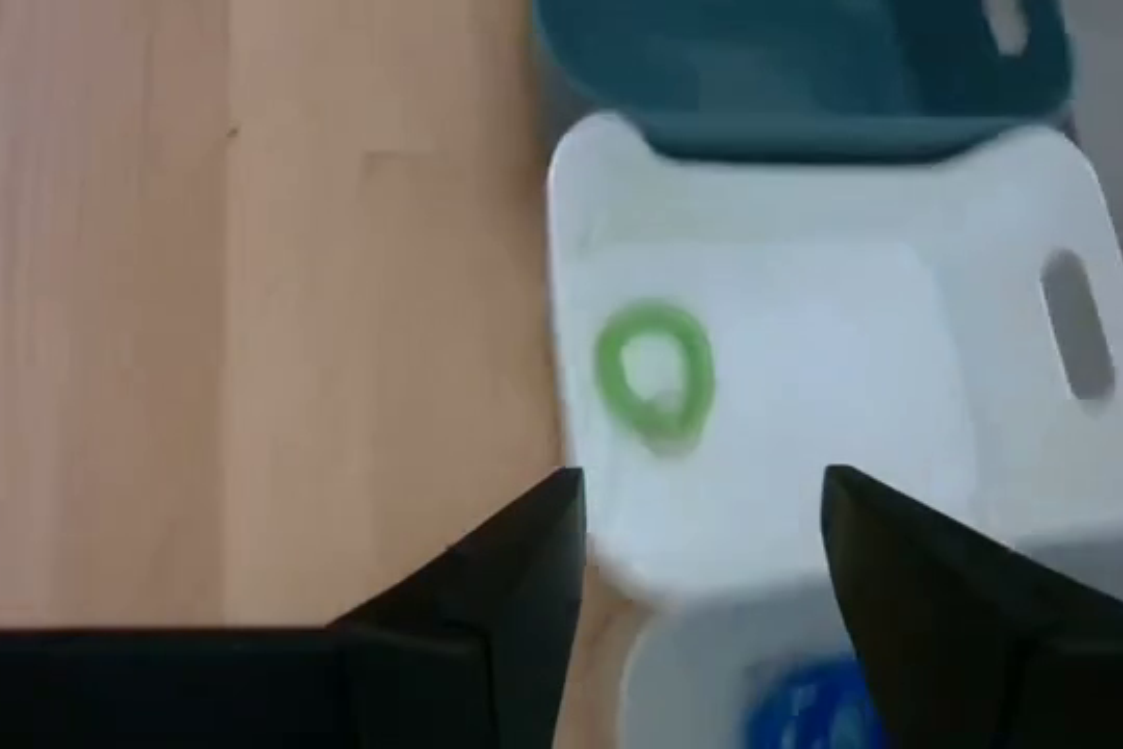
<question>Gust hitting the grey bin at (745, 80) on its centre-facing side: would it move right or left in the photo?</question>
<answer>right</answer>
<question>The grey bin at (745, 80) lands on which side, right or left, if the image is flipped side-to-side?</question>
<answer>left</answer>
